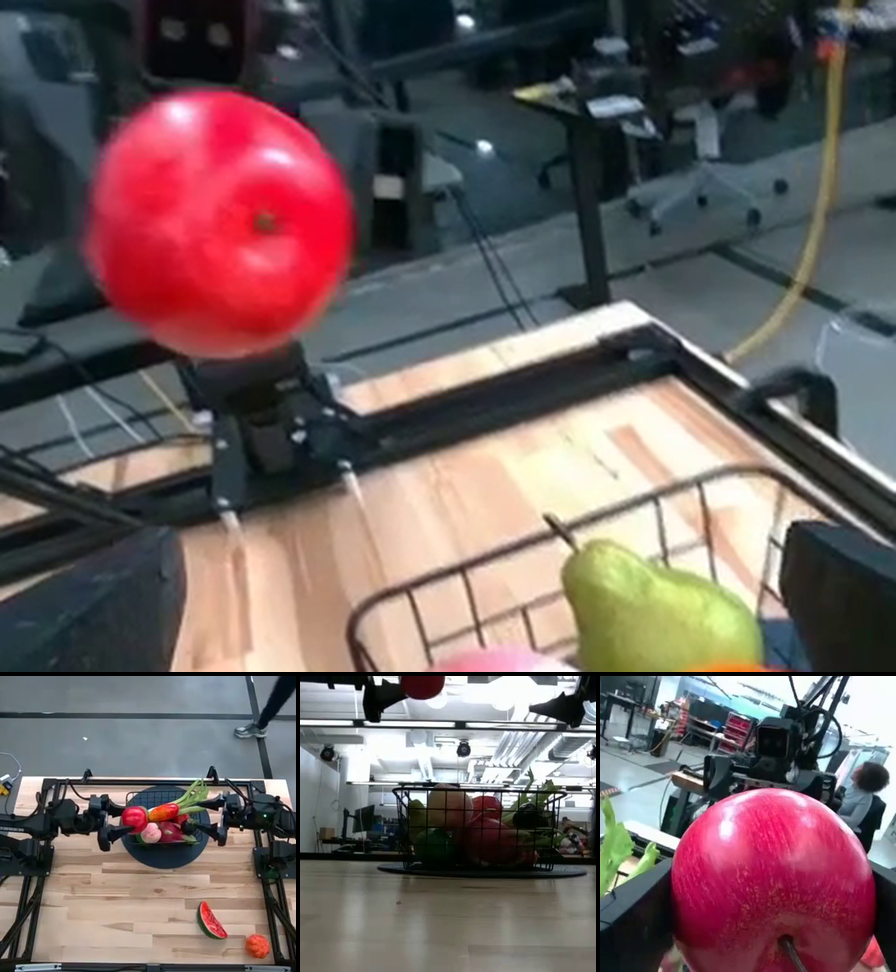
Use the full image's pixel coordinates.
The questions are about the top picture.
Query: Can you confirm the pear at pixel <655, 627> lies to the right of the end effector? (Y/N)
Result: Y
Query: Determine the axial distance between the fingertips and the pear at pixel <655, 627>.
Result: ~20.1 centimeters
